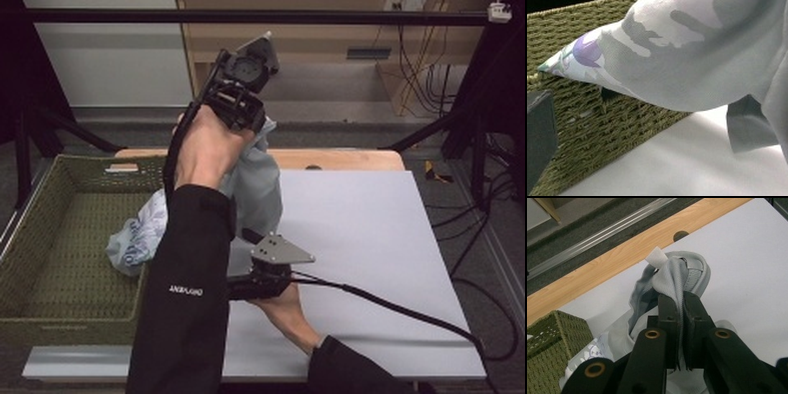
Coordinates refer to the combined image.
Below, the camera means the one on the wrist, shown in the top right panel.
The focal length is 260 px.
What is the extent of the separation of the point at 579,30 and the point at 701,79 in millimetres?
389

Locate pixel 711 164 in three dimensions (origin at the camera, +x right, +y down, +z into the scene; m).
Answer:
(0.054, 0.067, 0.263)

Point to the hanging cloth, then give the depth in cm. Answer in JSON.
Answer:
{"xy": [768, 24], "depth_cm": 10.4}

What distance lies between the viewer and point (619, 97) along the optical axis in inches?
9.95

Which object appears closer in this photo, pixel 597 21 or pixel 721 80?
pixel 721 80

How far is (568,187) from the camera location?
0.254 meters

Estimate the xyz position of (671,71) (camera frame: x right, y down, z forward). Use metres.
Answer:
(0.007, -0.013, 0.122)

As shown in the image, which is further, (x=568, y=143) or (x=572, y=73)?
(x=568, y=143)

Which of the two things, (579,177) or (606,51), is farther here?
(579,177)

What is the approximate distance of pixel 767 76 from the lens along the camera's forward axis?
0.321 ft

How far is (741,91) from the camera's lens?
0.105 metres

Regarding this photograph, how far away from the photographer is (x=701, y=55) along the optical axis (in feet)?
0.375

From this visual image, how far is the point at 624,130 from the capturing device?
0.273 metres

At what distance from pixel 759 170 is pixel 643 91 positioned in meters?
0.172

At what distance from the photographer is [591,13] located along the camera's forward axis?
1.512 feet

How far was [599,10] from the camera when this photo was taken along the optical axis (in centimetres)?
46.7

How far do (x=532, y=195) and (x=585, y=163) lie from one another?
0.171 feet
